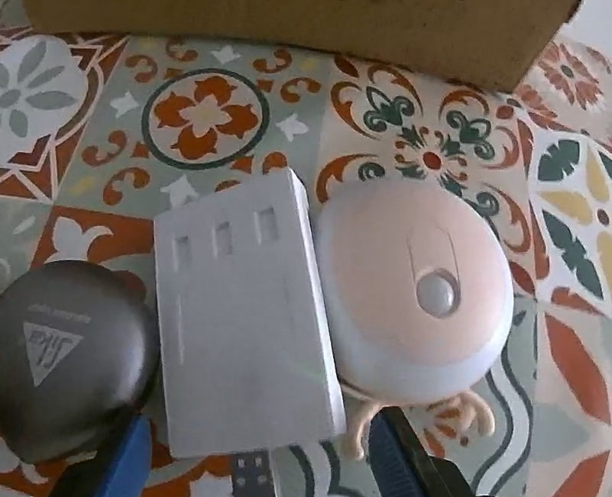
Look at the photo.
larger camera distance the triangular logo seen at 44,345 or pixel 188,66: Pixel 188,66
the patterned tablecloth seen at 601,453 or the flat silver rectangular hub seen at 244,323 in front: The flat silver rectangular hub
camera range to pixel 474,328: 12.3 cm
